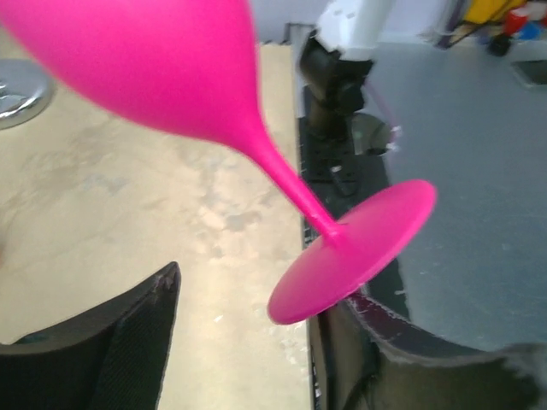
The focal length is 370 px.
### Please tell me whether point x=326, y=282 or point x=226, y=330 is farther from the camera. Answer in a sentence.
Ranking point x=326, y=282 and point x=226, y=330 by depth, the farther comes out as point x=226, y=330.

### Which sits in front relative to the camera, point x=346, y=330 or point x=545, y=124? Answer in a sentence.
Between point x=346, y=330 and point x=545, y=124, the one more in the foreground is point x=346, y=330.

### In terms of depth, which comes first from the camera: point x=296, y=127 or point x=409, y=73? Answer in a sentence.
Between point x=296, y=127 and point x=409, y=73, the one more in the foreground is point x=296, y=127.

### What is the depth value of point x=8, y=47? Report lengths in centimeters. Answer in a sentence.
Seen from the camera, point x=8, y=47 lies at a depth of 63.5 centimeters.

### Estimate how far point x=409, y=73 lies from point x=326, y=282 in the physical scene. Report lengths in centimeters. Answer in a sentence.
Point x=409, y=73 lies at a distance from point x=326, y=282 of about 65.6 centimeters.

